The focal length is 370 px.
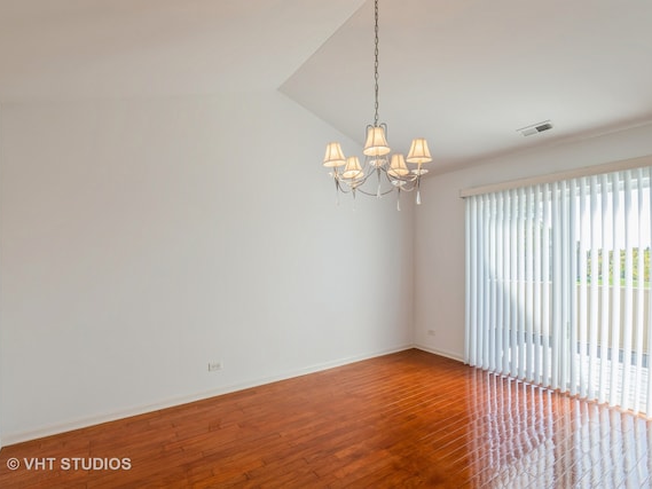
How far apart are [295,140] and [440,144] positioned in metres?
1.76

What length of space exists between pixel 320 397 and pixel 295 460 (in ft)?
3.74

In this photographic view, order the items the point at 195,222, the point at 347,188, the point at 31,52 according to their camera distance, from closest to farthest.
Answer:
the point at 31,52 → the point at 195,222 → the point at 347,188

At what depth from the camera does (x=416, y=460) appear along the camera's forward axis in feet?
8.30

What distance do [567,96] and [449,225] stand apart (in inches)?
85.8

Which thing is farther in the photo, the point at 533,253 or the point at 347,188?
the point at 347,188

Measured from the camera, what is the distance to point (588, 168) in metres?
3.47

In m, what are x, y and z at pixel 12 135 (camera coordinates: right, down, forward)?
(-2.46, -0.85, 2.93)

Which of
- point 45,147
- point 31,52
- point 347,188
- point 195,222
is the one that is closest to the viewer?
point 31,52

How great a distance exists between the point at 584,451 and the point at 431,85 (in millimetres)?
3245

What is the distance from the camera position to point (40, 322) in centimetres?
302

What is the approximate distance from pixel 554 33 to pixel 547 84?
0.56 m

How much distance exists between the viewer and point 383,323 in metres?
5.20

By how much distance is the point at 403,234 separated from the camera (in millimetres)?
5423

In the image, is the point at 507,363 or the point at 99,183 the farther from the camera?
the point at 507,363

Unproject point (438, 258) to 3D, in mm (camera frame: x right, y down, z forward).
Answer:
(1600, 196, 5170)

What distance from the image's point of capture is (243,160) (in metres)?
4.05

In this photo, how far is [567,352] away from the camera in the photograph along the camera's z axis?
12.1 feet

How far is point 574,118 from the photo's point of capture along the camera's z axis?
10.9 ft

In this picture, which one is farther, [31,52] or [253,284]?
[253,284]

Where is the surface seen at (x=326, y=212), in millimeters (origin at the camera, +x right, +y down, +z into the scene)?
(3, -408, 4654)

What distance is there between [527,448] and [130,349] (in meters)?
3.40

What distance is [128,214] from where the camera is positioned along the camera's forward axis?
11.1 ft
